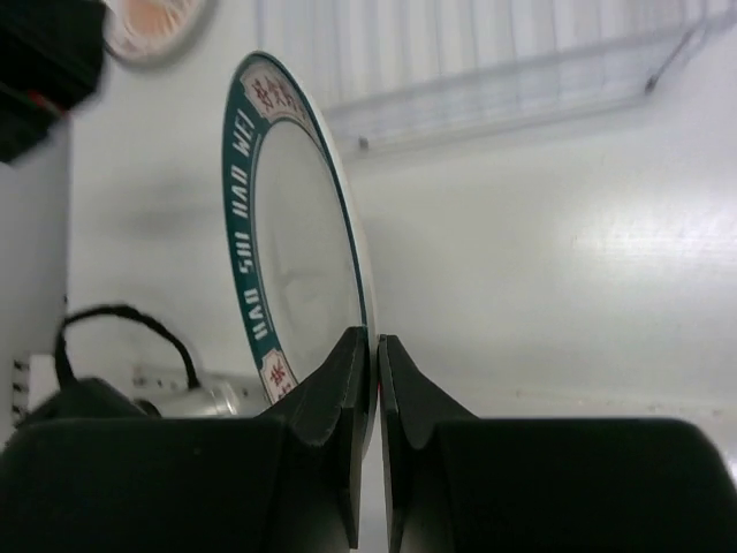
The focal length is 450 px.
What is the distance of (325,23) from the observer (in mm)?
450

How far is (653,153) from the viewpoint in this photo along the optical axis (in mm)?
327

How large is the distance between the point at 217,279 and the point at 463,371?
0.280 metres

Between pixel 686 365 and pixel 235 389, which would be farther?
pixel 235 389

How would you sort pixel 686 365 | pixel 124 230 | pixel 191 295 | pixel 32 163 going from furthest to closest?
pixel 32 163, pixel 124 230, pixel 191 295, pixel 686 365

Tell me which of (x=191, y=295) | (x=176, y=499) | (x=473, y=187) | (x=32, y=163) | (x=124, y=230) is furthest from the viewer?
(x=32, y=163)

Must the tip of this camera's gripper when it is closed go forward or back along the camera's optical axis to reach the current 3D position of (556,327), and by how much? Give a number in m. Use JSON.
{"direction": "forward", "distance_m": 0.198}

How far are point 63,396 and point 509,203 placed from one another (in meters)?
0.389

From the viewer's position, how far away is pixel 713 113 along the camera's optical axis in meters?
0.314

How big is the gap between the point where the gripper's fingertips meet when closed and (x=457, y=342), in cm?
24.1

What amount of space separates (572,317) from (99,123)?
0.609 metres

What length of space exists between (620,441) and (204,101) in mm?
565

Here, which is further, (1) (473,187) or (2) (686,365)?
(1) (473,187)

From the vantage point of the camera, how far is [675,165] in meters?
0.321

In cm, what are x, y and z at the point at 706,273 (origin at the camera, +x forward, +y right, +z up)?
(31.0, 22.8, 0.6)

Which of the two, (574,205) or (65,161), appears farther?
(65,161)

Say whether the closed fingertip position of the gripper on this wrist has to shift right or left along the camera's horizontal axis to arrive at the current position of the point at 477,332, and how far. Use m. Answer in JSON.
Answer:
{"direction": "right", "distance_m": 0.085}

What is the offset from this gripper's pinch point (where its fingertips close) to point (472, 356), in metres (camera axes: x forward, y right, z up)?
(0.224, 0.082, -0.040)

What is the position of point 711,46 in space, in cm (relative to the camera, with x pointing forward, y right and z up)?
(31.6, 23.5, 16.6)

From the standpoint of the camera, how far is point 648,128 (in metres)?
0.329

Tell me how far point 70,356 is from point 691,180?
0.696 meters

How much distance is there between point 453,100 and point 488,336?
0.670ft

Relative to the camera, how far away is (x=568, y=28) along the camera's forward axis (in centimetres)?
35.5

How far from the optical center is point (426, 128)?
1.312 feet

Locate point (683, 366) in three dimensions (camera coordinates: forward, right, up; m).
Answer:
(0.313, 0.214, -0.059)

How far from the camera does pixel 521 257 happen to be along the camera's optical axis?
36.1 centimetres

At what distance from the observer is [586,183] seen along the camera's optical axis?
0.345 m
